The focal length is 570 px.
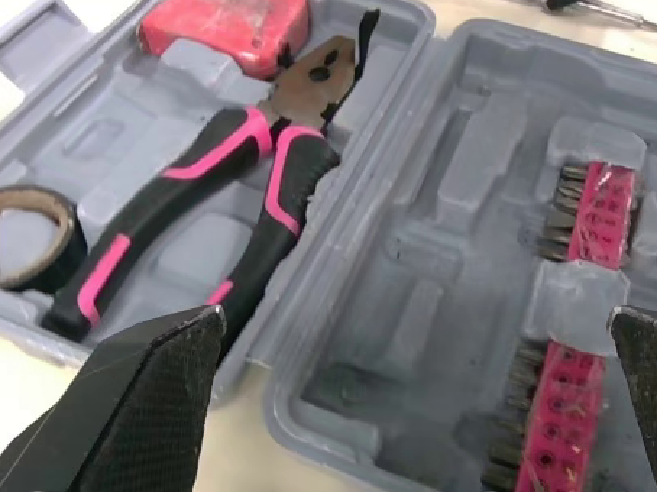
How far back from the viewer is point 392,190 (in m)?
0.191

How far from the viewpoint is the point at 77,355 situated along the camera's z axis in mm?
157

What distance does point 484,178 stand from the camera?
199mm

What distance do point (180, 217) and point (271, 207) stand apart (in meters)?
0.032

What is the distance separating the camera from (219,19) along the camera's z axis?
242 mm

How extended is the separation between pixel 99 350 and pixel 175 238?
4.52 inches

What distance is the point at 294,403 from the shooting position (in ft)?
0.482

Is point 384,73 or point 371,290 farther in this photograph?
point 384,73

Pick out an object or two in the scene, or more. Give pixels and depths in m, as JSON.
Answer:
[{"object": "pink bit holder", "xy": [563, 369], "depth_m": 0.154}]

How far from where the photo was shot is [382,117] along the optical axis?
0.695 ft

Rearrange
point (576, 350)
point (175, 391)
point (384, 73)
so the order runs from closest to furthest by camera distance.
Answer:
point (175, 391)
point (576, 350)
point (384, 73)

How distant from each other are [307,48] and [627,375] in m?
0.198

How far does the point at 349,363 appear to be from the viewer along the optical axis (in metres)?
0.160

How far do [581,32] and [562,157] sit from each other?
0.098 m

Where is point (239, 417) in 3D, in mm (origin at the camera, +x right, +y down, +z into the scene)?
(-24, 47, 157)

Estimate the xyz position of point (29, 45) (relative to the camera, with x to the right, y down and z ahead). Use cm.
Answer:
(-10.8, -7.2, 21.9)

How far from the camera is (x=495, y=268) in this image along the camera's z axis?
0.182 meters

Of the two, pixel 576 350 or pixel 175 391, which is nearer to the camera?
pixel 175 391
